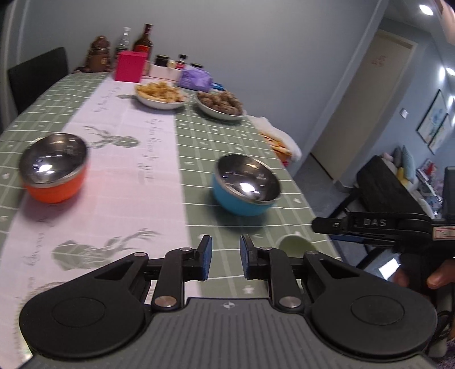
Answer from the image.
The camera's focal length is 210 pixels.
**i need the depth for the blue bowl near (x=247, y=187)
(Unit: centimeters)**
Its depth is about 40.3 cm.

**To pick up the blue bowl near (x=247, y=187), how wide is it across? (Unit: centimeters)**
11.9 cm or so.

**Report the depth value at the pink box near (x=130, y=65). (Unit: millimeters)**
Around 683 mm.

